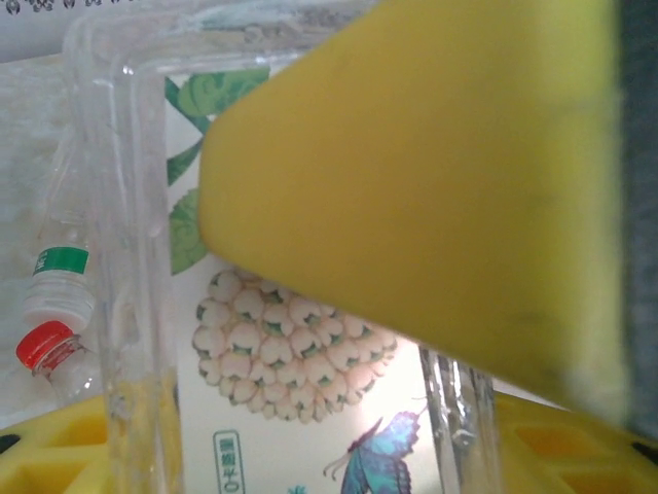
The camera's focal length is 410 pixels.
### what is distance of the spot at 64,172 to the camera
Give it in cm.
36.4

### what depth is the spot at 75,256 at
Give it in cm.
27.3

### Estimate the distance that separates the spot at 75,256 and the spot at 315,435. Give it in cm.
26.2

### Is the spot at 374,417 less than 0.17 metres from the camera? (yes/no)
yes

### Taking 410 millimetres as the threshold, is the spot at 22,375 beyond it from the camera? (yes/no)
no

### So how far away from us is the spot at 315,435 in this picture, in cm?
7.2

